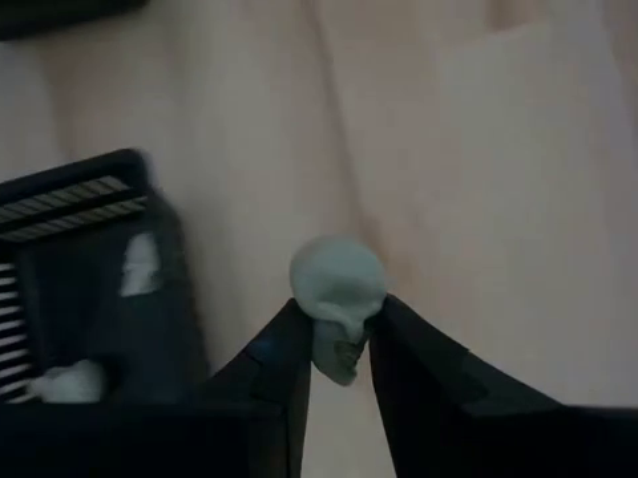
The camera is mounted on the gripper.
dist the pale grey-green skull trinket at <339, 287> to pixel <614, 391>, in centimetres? Around 14.6 centimetres.
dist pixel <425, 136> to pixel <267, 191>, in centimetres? Around 7.4 centimetres.
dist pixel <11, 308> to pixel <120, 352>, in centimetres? Around 5.5 centimetres.
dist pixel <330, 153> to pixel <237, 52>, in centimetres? Around 6.6 centimetres.
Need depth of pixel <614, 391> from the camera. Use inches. Estimated at 7.1 inches.
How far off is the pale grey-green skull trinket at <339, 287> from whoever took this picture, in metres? 0.104 metres, roughly.
